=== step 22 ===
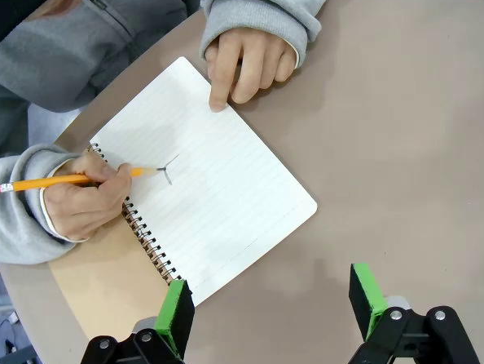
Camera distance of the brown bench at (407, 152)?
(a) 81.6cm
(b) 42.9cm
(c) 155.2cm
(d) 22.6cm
d
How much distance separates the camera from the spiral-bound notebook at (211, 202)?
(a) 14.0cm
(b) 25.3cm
b
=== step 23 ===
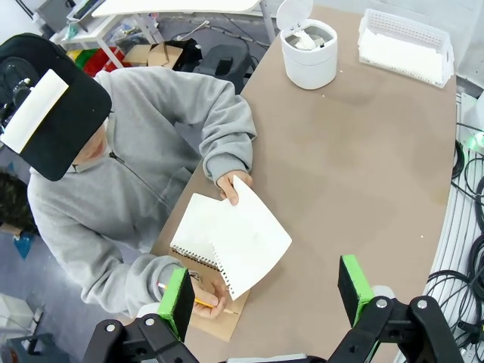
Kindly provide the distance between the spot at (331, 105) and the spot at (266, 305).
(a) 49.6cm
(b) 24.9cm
a
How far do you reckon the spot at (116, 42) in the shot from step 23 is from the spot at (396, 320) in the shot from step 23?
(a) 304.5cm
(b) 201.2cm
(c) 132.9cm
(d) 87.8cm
a
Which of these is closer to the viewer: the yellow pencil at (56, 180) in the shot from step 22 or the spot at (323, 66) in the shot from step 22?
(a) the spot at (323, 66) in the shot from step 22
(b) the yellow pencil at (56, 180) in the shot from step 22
b
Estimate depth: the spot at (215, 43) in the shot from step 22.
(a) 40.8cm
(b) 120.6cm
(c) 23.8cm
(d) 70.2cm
c
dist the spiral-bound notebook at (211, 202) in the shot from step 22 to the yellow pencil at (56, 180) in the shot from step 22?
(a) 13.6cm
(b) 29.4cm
a
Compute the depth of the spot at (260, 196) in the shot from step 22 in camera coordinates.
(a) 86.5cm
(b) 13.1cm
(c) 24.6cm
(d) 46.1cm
c
